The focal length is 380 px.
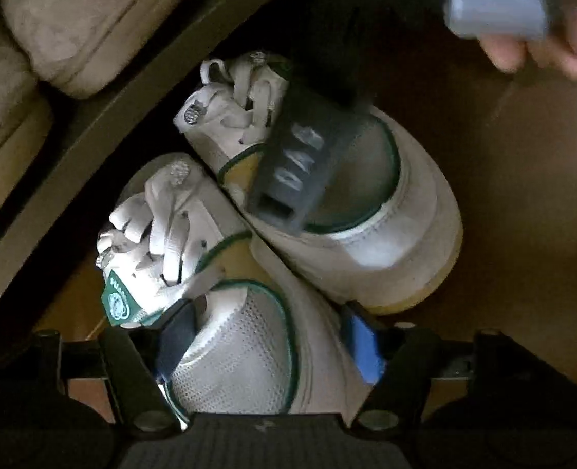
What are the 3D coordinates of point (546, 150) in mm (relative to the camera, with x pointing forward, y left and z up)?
(189, -159, 49)

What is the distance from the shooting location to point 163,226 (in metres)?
0.14

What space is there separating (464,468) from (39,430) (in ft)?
0.24

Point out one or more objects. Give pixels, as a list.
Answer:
- sneaker (236, 346)

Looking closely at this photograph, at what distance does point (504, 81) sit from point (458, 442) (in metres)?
0.26

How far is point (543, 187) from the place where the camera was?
0.18m

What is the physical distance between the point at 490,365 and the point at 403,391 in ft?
0.08

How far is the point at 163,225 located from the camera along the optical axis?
0.458ft

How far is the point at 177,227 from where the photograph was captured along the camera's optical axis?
0.457 ft

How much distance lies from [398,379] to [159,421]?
4.8 centimetres

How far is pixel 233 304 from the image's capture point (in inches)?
5.26

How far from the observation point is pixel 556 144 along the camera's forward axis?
0.19m

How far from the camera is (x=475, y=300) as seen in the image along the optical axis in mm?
177

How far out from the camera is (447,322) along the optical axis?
17.9cm

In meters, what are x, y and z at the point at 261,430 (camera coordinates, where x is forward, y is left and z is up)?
(0.059, 0.004, -0.034)
